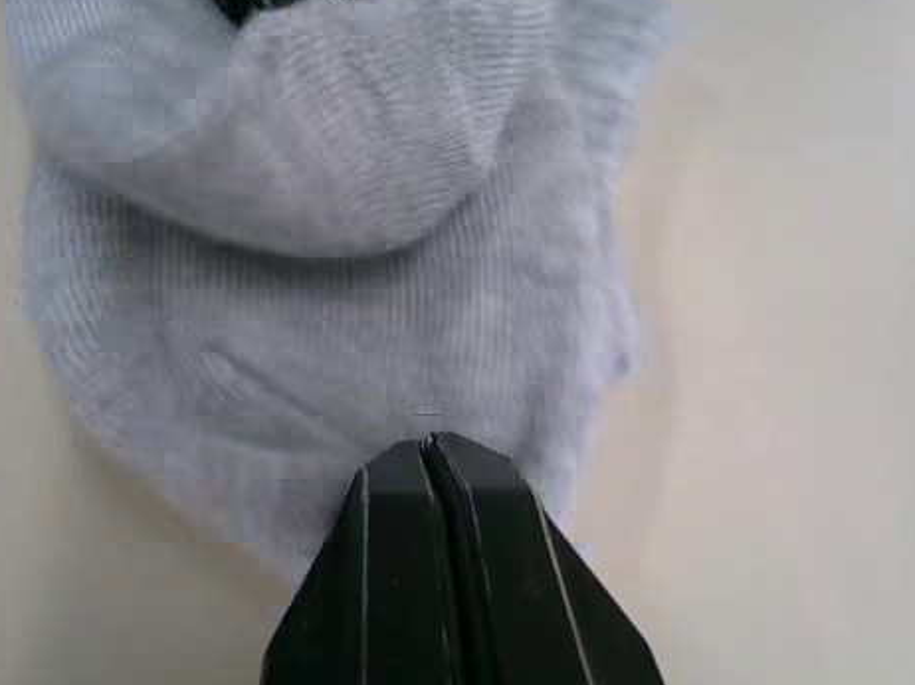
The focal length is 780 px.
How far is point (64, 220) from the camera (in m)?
0.10
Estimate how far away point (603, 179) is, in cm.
11.0
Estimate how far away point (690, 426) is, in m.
0.11
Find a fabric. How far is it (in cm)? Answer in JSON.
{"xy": [321, 234], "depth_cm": 10.0}
